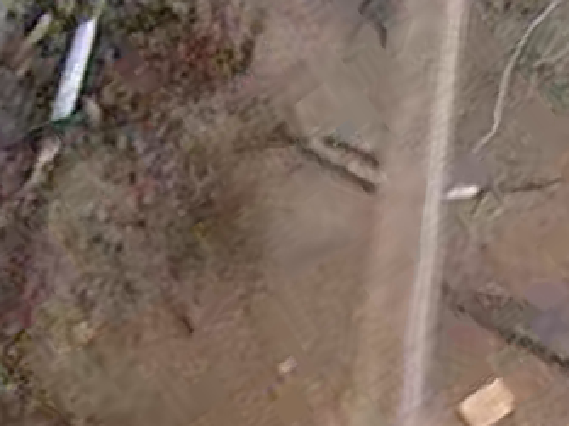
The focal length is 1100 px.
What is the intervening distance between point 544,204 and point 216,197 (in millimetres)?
414

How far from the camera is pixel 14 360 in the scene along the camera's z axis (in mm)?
1371

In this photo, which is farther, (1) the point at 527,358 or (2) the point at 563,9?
(2) the point at 563,9

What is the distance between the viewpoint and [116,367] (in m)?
1.334

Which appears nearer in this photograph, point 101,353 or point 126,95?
point 101,353

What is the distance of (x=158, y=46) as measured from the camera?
1524 millimetres

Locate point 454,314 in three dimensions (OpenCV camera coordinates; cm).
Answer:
(19.8, 11.9, 127.0)

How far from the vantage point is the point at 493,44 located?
1362 mm

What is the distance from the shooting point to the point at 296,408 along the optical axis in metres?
1.245

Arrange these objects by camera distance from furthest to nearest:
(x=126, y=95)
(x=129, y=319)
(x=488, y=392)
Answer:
(x=126, y=95)
(x=129, y=319)
(x=488, y=392)

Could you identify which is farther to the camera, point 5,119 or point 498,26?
point 5,119

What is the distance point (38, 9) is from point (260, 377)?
25.58 inches

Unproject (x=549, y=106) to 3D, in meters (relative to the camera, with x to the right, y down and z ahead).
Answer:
(0.331, -0.134, 1.344)

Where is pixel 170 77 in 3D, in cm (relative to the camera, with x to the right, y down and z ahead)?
(-15.3, -18.4, 150.8)

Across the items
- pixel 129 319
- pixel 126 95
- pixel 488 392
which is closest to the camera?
pixel 488 392

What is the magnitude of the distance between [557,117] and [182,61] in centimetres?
51.5

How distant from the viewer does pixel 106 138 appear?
4.924 ft

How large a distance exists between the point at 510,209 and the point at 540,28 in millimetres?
253

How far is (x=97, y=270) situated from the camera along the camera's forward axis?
141.6 cm

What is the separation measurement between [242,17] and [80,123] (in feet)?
0.854

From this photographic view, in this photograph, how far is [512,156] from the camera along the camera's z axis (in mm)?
1325

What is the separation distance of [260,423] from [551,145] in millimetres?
486

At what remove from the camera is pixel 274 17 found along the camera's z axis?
4.842ft
